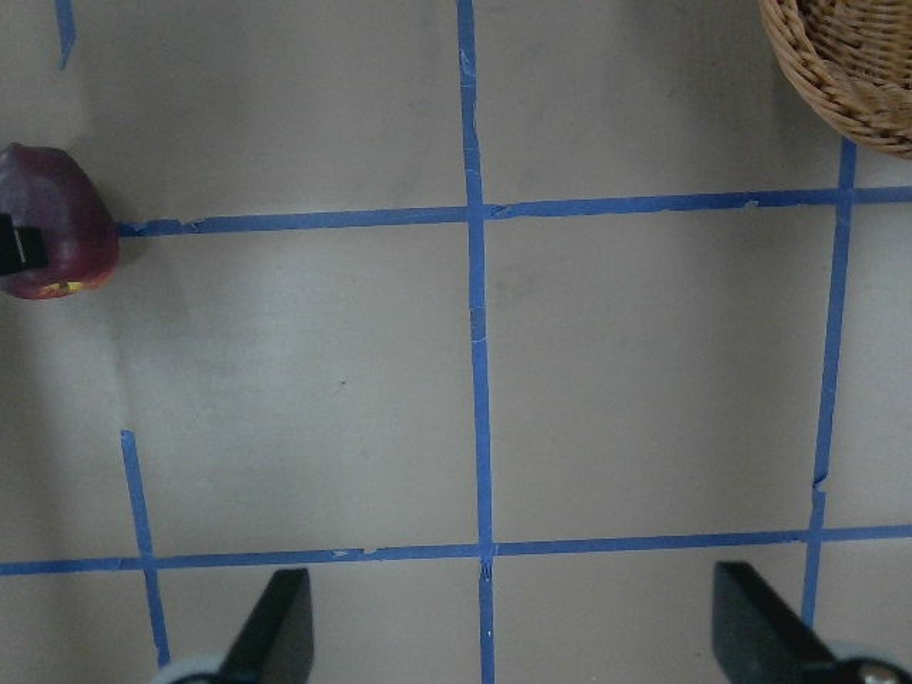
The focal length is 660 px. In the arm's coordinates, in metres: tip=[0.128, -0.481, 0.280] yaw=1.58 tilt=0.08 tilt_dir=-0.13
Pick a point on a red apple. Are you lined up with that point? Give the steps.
Red apple: pixel (49, 195)
Where the gripper would land: (483, 355)
Offset right in the picture ≈ -0.246 m
Offset up in the picture ≈ 0.106 m
Picture right, in the arm's axes = (cos(yaw), sin(yaw)) = (cos(1.58), sin(1.58)) = (-0.009, 1.000)
Picture up, in the arm's axes = (-sin(yaw), cos(yaw)) = (-1.000, -0.009)
Move = offset right × picture right + offset up × picture up = -0.246 × (-0.009, 1.000) + 0.106 × (-1.000, -0.009) = (-0.104, -0.247) m
New position = tip + move = (0.128, -0.481) + (-0.104, -0.247) = (0.024, -0.728) m
Length of the move = √((-0.104)² + (-0.247)²) = 0.268 m
Lined up (within 0.02 m)? 0.268 ≥ 0.02, so no
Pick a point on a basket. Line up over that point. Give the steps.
Basket: pixel (844, 50)
Where the gripper would land: (483, 355)
Offset right in the picture ≈ 0.215 m
Offset up in the picture ≈ 0.185 m
Picture right, in the arm's axes = (cos(yaw), sin(yaw)) = (cos(1.58), sin(1.58)) = (-0.009, 1.000)
Picture up, in the arm's axes = (-sin(yaw), cos(yaw)) = (-1.000, -0.009)
Move = offset right × picture right + offset up × picture up = 0.215 × (-0.009, 1.000) + 0.185 × (-1.000, -0.009) = (-0.187, 0.213) m
New position = tip + move = (0.128, -0.481) + (-0.187, 0.213) = (-0.059, -0.268) m
Length of the move = √((-0.187)² + 0.213²) = 0.283 m
Lined up before moving (within 0.02 m)? 0.283 ≥ 0.02, so no
